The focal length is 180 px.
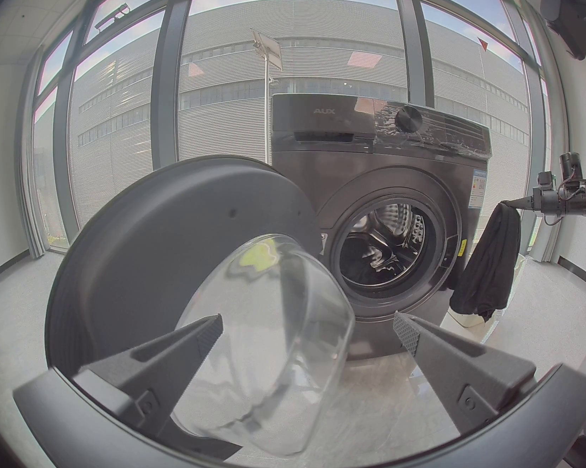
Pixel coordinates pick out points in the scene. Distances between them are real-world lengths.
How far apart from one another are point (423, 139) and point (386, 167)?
10.8 cm

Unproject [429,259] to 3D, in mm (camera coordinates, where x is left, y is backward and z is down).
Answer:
(-394, -450, 78)

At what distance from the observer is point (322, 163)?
0.354 m

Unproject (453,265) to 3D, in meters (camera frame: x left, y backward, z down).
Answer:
(-0.485, -0.438, 0.102)

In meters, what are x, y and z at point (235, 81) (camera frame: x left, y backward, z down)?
(0.357, -0.866, -0.908)

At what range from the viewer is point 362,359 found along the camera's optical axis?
605mm

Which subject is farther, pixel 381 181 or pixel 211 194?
pixel 381 181

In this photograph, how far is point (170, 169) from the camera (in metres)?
0.115

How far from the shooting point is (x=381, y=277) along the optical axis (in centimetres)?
62.3

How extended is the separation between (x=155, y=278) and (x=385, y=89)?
1.306 metres

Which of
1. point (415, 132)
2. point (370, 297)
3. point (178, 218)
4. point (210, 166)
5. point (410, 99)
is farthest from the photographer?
point (410, 99)

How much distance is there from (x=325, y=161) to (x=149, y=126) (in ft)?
3.734

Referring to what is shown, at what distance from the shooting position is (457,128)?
0.298 metres

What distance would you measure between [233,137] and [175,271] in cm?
105.2

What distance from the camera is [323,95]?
30.7 cm

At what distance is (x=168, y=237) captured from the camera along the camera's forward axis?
0.104 metres

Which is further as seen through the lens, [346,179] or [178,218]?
[346,179]

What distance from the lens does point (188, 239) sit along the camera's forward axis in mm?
117

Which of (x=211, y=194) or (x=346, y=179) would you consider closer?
(x=211, y=194)

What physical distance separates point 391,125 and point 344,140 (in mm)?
108

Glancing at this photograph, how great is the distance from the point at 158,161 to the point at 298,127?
1023 millimetres

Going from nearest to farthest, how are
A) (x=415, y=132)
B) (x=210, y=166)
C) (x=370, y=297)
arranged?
(x=210, y=166) → (x=415, y=132) → (x=370, y=297)

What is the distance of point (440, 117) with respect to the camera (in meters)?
0.297
